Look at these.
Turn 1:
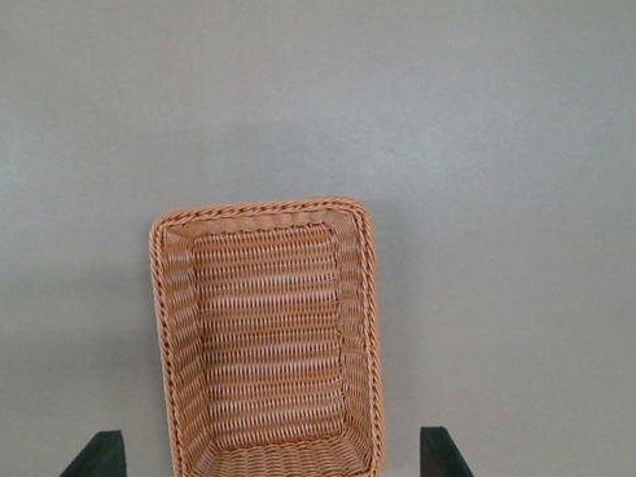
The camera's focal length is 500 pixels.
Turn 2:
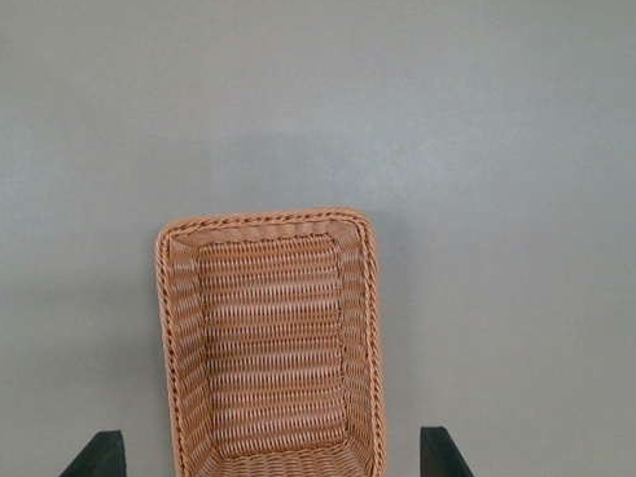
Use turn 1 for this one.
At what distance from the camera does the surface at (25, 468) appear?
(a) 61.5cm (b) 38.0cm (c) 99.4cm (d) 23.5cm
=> a
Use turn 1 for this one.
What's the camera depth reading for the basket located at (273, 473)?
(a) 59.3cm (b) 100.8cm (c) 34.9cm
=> a
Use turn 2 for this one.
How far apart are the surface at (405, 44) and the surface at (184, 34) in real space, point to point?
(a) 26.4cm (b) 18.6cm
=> a
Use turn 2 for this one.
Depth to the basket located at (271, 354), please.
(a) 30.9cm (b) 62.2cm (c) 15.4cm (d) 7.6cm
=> b
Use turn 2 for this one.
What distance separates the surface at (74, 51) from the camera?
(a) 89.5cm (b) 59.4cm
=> b
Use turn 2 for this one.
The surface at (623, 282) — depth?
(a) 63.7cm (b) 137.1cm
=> a
